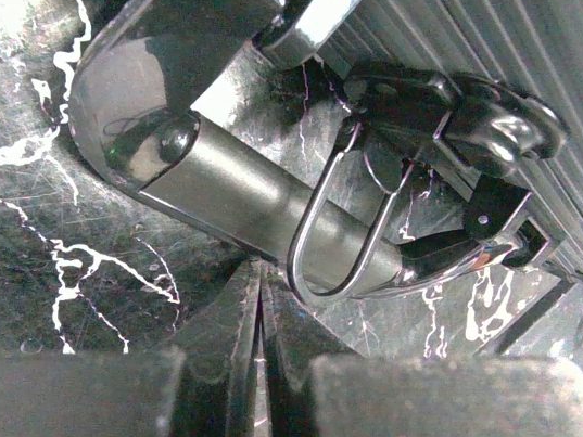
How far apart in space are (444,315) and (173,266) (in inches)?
5.97

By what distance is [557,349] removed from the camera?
34.4 cm

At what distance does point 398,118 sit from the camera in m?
0.108

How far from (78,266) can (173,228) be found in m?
0.027

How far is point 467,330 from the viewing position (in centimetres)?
25.4

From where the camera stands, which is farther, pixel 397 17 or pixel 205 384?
pixel 397 17

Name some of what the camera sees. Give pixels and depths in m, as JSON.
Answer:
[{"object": "latch", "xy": [456, 126], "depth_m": 0.098}]

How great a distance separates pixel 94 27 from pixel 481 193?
0.380 feet

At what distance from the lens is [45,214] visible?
0.355 ft

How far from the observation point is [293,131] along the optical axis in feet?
0.471

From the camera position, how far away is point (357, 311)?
0.192 meters

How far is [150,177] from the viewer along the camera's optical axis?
0.103m

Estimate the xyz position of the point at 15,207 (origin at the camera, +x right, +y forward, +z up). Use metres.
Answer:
(-0.064, 0.104, 0.002)

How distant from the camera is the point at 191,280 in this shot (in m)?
0.140

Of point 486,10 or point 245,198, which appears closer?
point 486,10

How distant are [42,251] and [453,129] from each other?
9.8 centimetres

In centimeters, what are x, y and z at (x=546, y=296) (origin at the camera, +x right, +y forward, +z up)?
(16.0, 30.2, -4.9)

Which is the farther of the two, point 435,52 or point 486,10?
point 435,52
